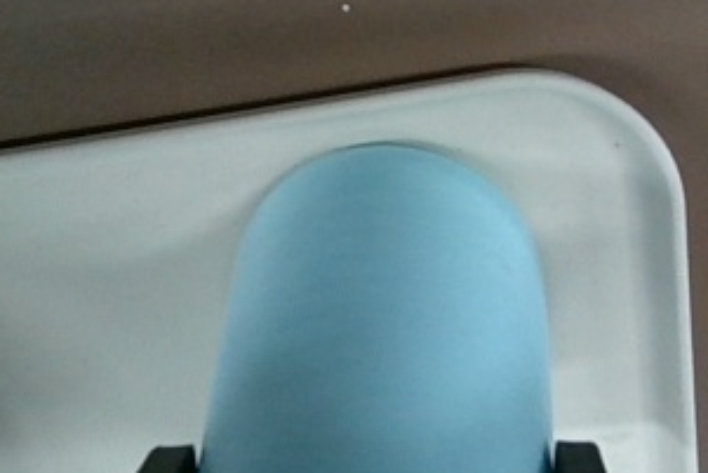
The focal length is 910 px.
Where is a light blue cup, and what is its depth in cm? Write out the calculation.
Position in the image: (379, 387)
Opposite edges: (208, 418), (551, 418)
Size in the image = 551 - 208 = 343 px
Real size: about 5.6 cm
Depth = focal length * real size / size in the image = 910 * 5.6 / 343 = 14.9 cm
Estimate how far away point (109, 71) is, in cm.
19.2
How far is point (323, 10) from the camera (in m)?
0.188
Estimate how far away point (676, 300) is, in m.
0.212
